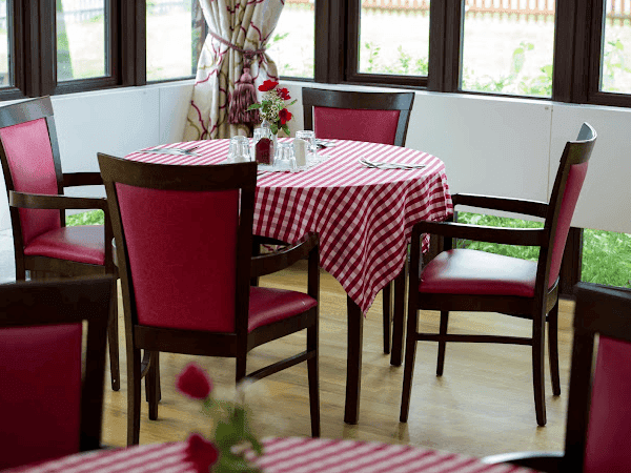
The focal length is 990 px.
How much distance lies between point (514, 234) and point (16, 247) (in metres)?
1.77

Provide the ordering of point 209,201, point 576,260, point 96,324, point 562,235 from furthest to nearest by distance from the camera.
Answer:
1. point 576,260
2. point 562,235
3. point 209,201
4. point 96,324

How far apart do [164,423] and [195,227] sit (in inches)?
39.7

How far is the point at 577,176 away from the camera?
3216 millimetres

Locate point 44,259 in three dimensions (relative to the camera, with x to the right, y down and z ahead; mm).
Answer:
(-978, 82, 3565)

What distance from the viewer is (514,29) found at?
485cm

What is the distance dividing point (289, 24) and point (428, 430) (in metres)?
2.92

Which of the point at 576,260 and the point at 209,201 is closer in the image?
the point at 209,201

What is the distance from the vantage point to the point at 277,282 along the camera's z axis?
5066mm

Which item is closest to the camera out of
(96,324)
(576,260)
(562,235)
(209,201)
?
(96,324)

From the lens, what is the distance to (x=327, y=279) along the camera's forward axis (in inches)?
203

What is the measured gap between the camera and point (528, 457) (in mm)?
1586

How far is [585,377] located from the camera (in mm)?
1688

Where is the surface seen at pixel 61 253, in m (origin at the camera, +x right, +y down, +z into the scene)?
(-0.91, 0.06, 3.54)

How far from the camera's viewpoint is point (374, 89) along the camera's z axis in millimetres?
5181

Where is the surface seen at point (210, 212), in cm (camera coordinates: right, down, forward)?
(-28, -6, 265)

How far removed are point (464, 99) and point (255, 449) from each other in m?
3.96

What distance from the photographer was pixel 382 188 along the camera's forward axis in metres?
3.31

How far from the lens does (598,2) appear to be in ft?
14.9

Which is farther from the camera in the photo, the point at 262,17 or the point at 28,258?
the point at 262,17

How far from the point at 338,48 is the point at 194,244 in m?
2.92

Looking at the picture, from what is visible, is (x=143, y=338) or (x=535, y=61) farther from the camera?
(x=535, y=61)

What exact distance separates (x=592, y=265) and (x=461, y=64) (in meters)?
1.21
